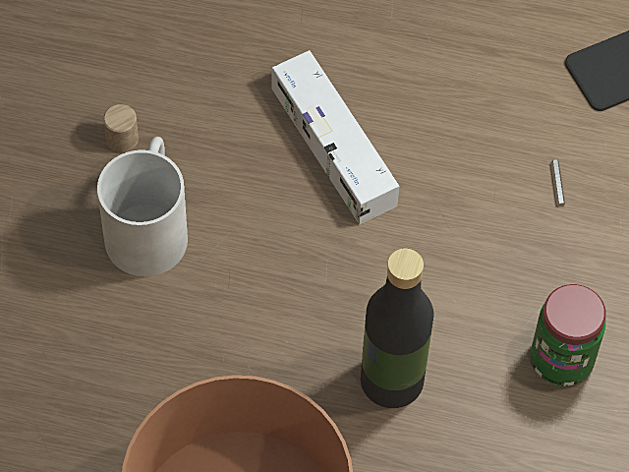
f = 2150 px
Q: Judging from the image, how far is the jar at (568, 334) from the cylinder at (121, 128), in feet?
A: 1.6 ft.
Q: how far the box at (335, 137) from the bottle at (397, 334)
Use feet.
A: 1.0 ft.
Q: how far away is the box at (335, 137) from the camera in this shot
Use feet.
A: 6.9 ft.
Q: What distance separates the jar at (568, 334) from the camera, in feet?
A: 6.4 ft.
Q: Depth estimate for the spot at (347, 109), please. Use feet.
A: 7.0 ft.
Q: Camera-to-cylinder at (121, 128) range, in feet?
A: 6.9 ft.
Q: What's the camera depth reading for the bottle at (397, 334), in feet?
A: 6.2 ft.
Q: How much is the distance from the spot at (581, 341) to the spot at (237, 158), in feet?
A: 1.3 ft.
